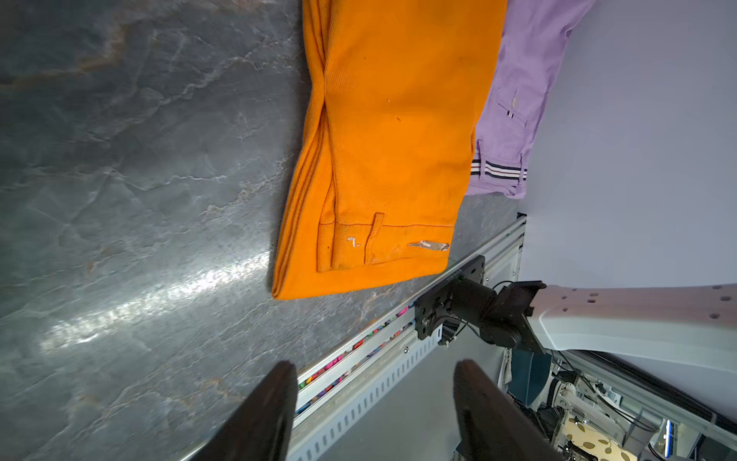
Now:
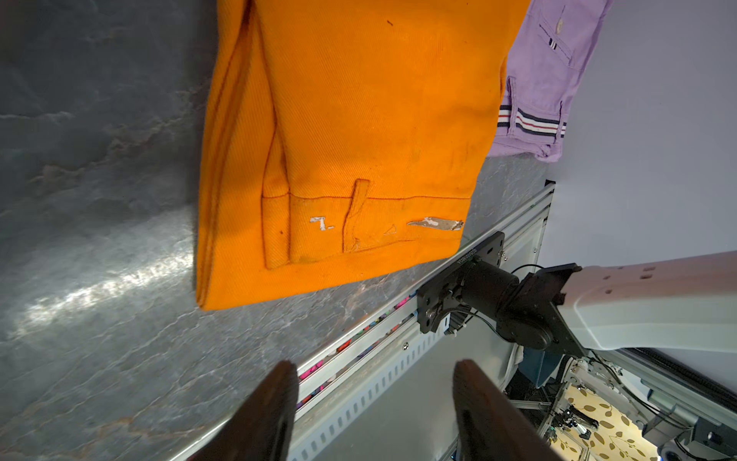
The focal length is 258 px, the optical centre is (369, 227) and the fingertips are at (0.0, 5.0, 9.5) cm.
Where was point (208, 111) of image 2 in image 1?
[295, 173]
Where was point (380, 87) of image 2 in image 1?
[391, 155]
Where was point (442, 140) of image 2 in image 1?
[431, 185]
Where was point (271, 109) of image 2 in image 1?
[331, 171]
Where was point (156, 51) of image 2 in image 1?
[269, 140]
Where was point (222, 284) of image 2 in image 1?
[291, 281]
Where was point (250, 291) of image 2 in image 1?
[305, 288]
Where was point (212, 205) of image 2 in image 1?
[293, 228]
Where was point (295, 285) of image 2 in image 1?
[332, 286]
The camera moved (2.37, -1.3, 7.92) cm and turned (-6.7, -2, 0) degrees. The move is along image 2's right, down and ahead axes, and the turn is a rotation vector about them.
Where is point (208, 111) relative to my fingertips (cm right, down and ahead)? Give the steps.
Same point in image 1: (295, 173)
Lens distortion: small
Without the rotation = (295, 173) rotated by (6.7, 2, 0) degrees = (302, 141)
Disparity in x = 302 - 208 = 94 px
Pixels from centre = 302 - 369 = -67 px
Depth = (focal length × move right - pixels from centre × move ahead) / disparity = (258 × 2.37 - (-67) × 7.92) / 94 = (611.46 - (-530.64)) / 94 = 1142.1 / 94 = 12.1 cm
Right of the camera ≈ -7.6 cm
Down from the camera ≈ -5.1 cm
From the fingertips = (right, down, depth) - fingertips = (-7.6, -5.1, 12.1) - (0.0, 5.0, 9.5) = (-7.6, -10.1, 2.6) cm
If I closed now, would that point be between the fingertips? no
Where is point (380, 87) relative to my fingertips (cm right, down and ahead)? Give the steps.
Same point in image 1: (391, 155)
Lens distortion: small
Without the rotation = (391, 155) rotated by (6.7, 2, 0) degrees = (401, 121)
Disparity in y = 121 - 87 = 34 px
Pixels from centre = 121 - 227 = -106 px
Depth = (focal length × move down - pixels from centre × move ahead) / disparity = (258 × (-1.3) - (-106) × 7.92) / 34 = (-335.4 - (-839.52)) / 34 = 504.12 / 34 = 14.8 cm
Right of the camera ≈ 0.6 cm
Down from the camera ≈ -7.5 cm
From the fingertips = (right, down, depth) - fingertips = (0.6, -7.5, 14.8) - (0.0, 5.0, 9.5) = (0.6, -12.5, 5.3) cm
If I closed now, would that point be between the fingertips? no
